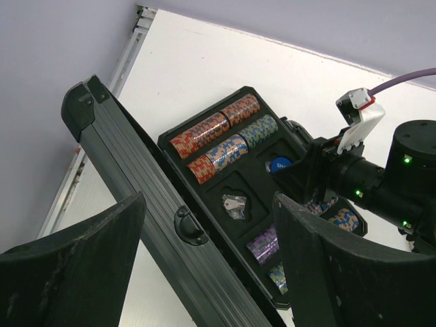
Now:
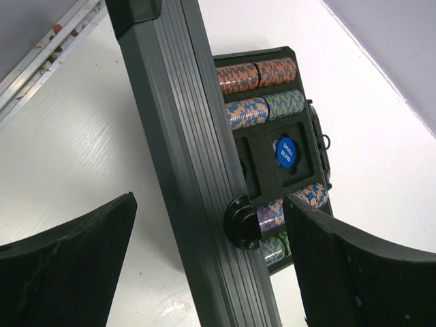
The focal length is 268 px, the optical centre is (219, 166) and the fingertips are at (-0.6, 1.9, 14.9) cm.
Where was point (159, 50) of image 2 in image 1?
[103, 143]
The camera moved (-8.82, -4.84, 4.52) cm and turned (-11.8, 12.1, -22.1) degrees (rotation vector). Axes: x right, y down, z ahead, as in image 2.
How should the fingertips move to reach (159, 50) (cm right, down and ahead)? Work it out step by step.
In image 1: (103, 143)
Lens distortion: small
Without the rotation = (103, 143) rotated by (11.8, -12.1, 22.1) degrees = (52, 17)
Shift in x = 52 - 159 = -107 px
Pixels from centre = 52 - 219 = -167 px
Depth = (focal length * move right - pixels from centre * move ahead) / shift = (268 * (-8.82) - (-167) * 4.52) / (-107) = (-2363.76 - (-754.84)) / (-107) = -1608.92 / (-107) = 15.0 cm
Right of the camera = (x - centre x) * depth / focal length = (159 - 219) * 15.0 / 268 = -3.4 cm
Down from the camera = (y - centre y) * depth / focal length = (50 - 166) * 15.0 / 268 = -6.5 cm
Offset = (right, down, depth) - fingertips = (-3.4, -6.5, 15.0) - (-0.6, 1.9, 14.9) = (-2.8, -8.4, 0.1) cm
Between the fingers? no
